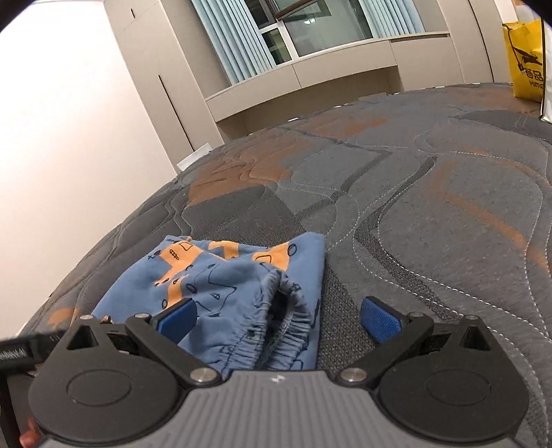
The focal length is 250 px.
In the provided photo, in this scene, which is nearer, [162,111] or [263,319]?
[263,319]

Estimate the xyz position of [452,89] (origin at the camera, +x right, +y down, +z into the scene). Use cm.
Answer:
(73.5, -63.6, 76.5)

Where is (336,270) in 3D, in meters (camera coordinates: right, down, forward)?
(0.044, 0.025, 0.196)

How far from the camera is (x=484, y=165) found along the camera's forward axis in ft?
0.790

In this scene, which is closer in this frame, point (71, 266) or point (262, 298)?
point (262, 298)

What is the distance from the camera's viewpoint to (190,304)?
0.122 m

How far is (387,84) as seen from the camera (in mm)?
1566

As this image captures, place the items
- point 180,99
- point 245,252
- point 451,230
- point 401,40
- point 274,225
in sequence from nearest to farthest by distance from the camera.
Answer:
point 451,230, point 245,252, point 274,225, point 401,40, point 180,99

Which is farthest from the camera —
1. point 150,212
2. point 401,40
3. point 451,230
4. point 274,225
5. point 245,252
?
point 401,40

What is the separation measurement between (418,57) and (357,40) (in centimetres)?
91.5

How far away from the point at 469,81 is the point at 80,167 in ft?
8.739

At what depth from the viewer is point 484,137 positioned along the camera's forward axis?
30.9 cm

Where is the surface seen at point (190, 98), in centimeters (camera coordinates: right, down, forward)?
(-67.7, -106.4, 165.4)

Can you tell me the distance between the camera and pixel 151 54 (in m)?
1.454

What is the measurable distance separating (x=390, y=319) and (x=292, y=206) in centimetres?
24.5

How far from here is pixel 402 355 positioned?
0.207 feet

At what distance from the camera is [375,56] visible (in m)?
1.241

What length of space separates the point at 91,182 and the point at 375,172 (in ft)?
5.707

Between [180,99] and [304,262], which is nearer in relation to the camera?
[304,262]

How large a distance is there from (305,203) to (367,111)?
0.625 metres

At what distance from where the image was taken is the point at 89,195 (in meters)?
1.323

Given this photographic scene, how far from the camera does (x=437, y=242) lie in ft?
0.584

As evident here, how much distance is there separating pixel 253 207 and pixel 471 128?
0.449m
